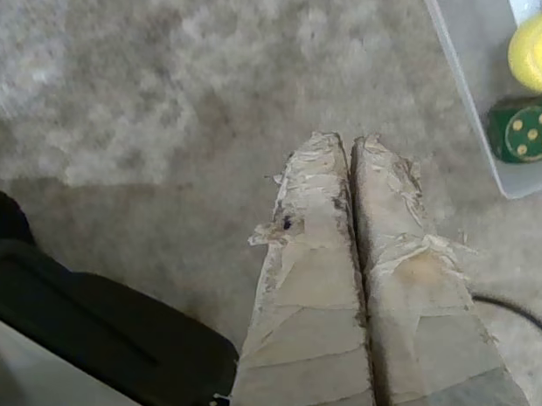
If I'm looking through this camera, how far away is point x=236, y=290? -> That's 0.602 m.
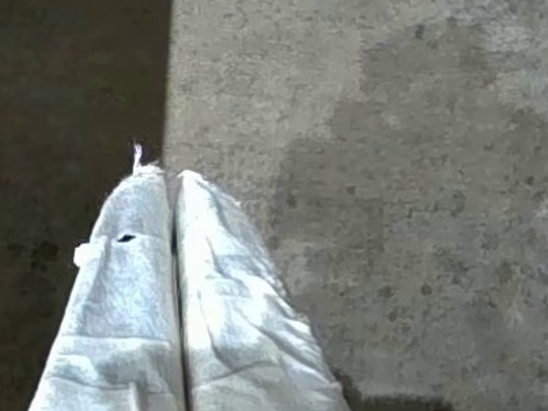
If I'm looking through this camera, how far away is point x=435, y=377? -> That's 0.592 m.
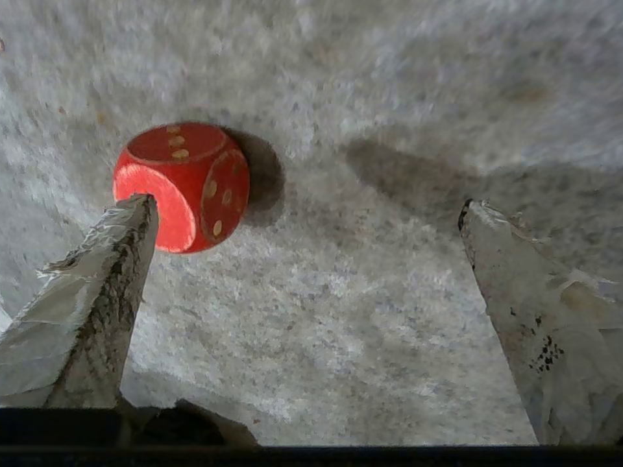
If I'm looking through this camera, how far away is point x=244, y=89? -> That's 0.192 m.
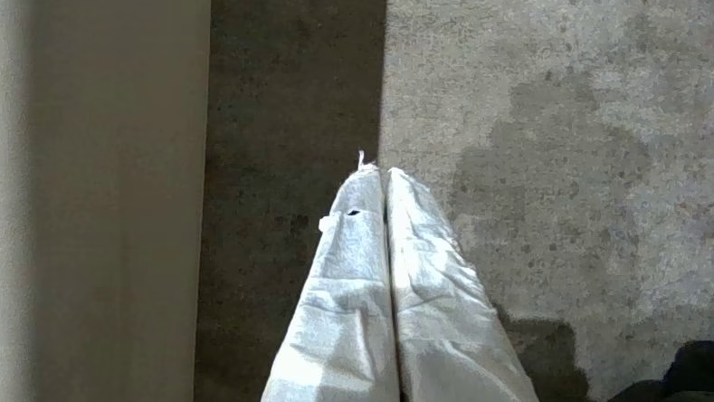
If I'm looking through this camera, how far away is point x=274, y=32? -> That's 0.557 m.
